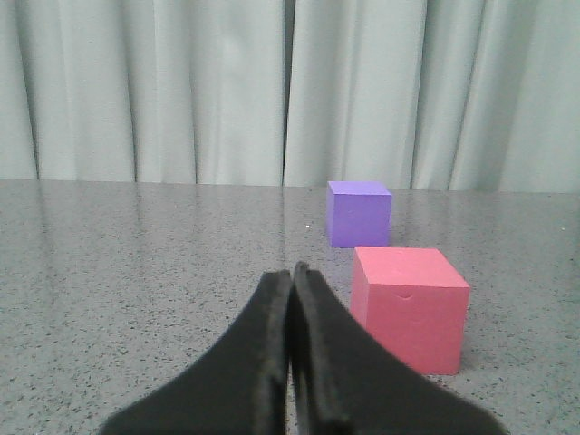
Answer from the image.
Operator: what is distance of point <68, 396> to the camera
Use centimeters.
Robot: 25.6 centimeters
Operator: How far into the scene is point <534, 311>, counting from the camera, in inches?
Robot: 14.4 inches
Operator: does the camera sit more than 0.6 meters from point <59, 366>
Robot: no
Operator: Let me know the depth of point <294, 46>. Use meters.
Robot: 0.680 meters
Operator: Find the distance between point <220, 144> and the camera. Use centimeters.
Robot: 72.5 centimeters
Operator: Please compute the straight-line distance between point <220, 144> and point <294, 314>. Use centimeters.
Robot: 63.8 centimeters
